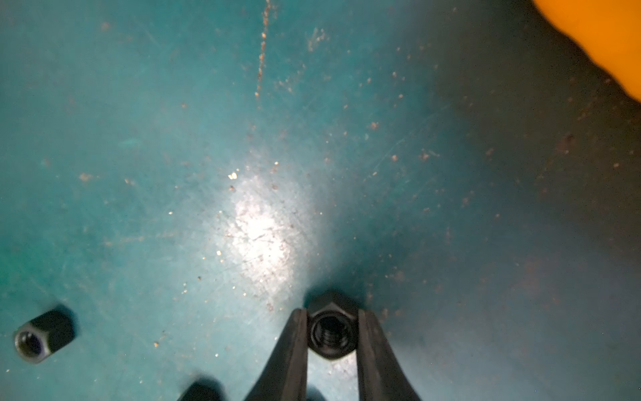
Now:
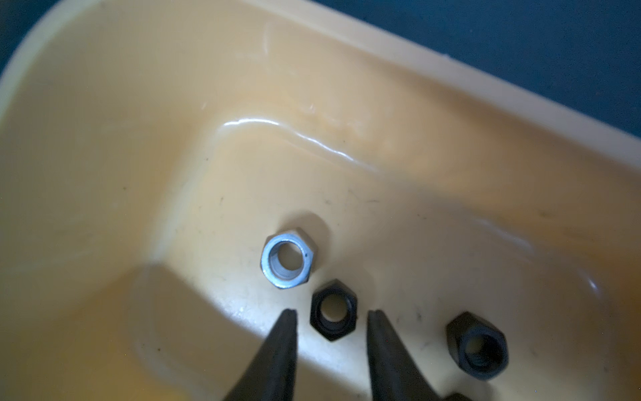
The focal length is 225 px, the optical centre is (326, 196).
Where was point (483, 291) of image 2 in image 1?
out of view
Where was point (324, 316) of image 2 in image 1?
moved
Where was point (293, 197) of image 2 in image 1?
out of view
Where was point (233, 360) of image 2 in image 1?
out of view
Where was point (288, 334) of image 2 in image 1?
on the gripper
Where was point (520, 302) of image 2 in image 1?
out of view
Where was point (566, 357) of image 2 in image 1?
out of view
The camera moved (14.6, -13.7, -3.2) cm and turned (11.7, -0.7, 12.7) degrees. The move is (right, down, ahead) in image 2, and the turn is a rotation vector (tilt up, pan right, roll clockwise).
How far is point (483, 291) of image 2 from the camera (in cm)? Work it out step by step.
Same point in image 1: out of view, so can't triangulate
Depth by eye ≈ 10.7 cm
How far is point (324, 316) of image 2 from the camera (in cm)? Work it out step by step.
Same point in image 1: it moved, so can't triangulate
Depth by eye ≈ 10.6 cm
